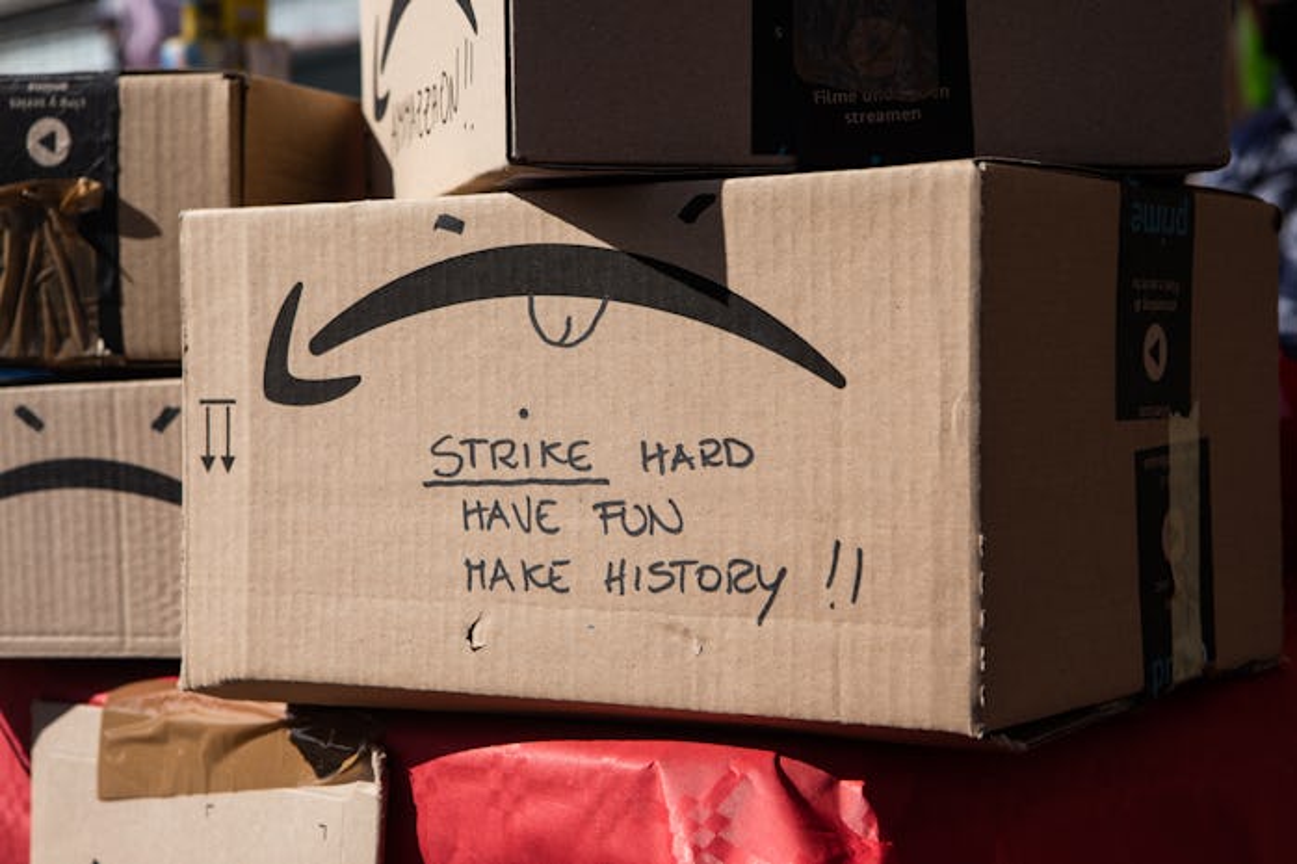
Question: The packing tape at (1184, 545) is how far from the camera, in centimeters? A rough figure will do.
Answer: 106

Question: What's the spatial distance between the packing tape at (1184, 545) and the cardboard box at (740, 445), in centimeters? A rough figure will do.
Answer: 22

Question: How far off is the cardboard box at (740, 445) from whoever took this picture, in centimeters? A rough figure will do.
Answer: 98

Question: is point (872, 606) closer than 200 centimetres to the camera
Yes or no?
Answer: Yes.

